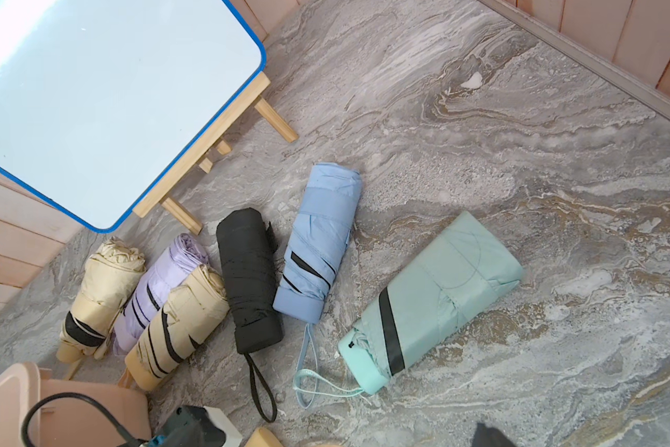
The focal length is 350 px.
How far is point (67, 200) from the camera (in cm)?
41.3
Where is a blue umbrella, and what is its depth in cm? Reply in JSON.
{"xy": [322, 227], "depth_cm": 35.7}
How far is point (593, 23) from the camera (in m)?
0.334
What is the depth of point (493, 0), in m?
0.399
